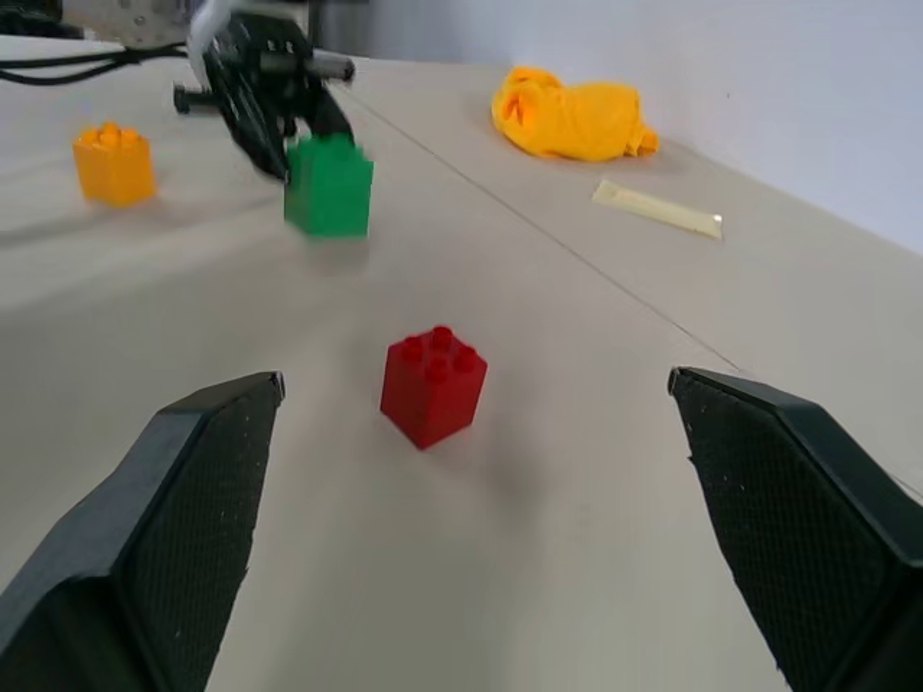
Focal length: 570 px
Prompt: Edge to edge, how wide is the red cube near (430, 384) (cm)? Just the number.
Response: 4.9

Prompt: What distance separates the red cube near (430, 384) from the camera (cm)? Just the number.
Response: 23.0

